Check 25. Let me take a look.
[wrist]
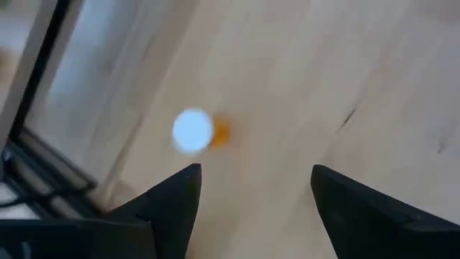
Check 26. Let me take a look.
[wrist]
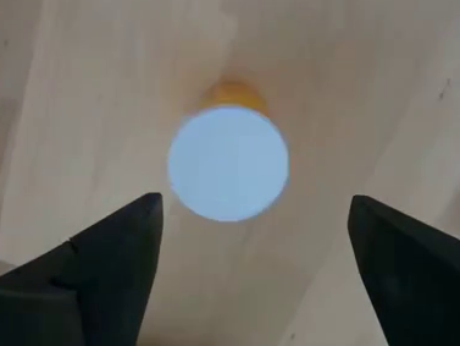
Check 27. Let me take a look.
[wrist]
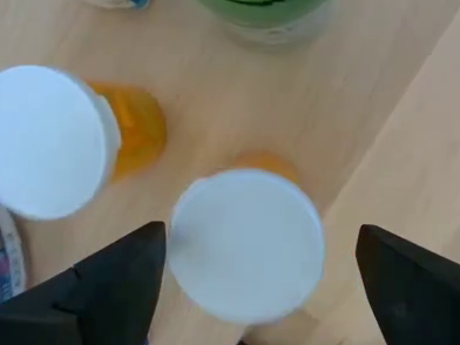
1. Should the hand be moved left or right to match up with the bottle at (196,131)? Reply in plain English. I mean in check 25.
I'm going with left.
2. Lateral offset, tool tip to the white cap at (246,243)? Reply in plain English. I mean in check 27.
Estimate: 5 millimetres to the left.
